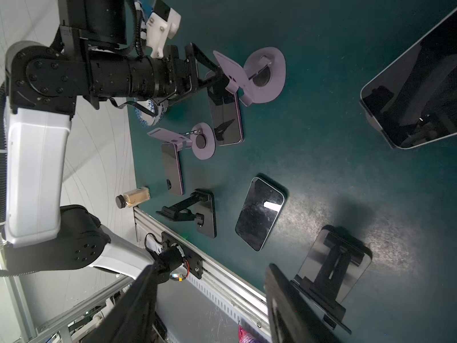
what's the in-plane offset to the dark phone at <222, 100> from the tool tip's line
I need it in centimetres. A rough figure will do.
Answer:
Right by 3 centimetres and up by 2 centimetres.
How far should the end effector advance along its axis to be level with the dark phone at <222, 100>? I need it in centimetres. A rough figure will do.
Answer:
36 centimetres.
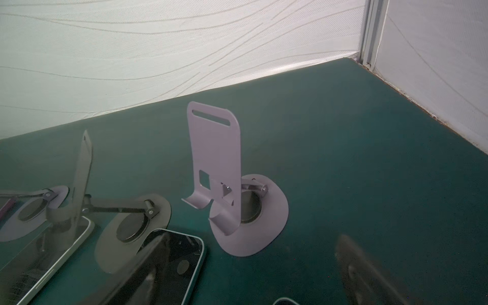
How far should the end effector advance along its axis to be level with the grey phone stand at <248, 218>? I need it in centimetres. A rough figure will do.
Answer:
7 centimetres.
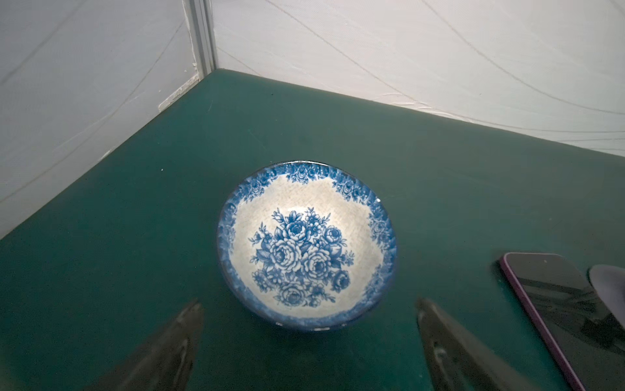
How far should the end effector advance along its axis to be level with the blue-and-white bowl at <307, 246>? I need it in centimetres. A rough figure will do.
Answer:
8 centimetres.
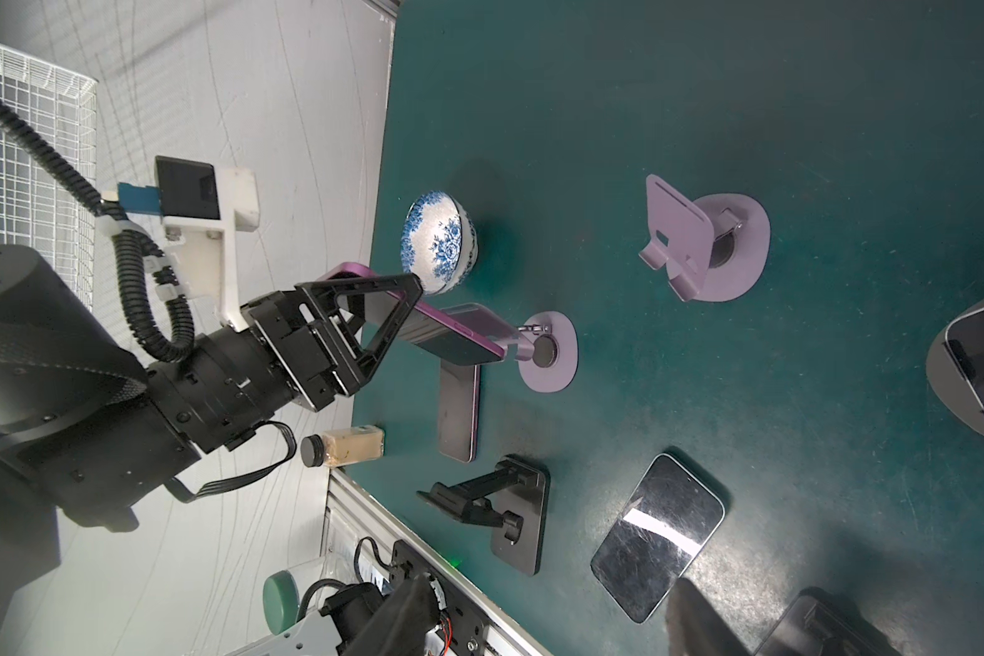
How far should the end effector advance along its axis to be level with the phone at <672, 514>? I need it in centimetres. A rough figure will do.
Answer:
22 centimetres.
